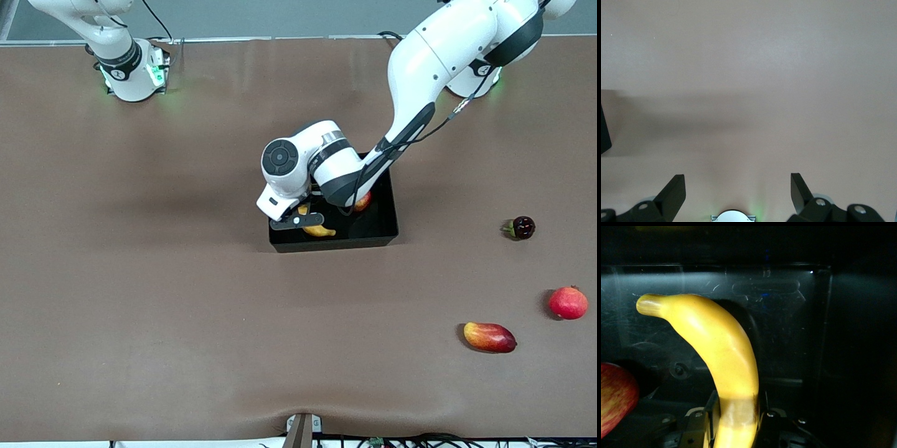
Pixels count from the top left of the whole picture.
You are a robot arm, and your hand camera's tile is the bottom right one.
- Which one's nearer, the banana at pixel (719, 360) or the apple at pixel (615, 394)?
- The banana is in front.
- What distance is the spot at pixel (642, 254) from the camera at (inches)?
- It's about 5.4 inches away.
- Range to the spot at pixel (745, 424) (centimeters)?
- Estimated at 14.0 centimeters.
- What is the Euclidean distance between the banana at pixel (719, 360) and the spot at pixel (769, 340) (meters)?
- I get 0.063 meters.
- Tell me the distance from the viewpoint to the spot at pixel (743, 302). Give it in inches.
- 6.6 inches from the camera.
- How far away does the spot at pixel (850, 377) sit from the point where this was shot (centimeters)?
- Estimated at 12.4 centimeters.
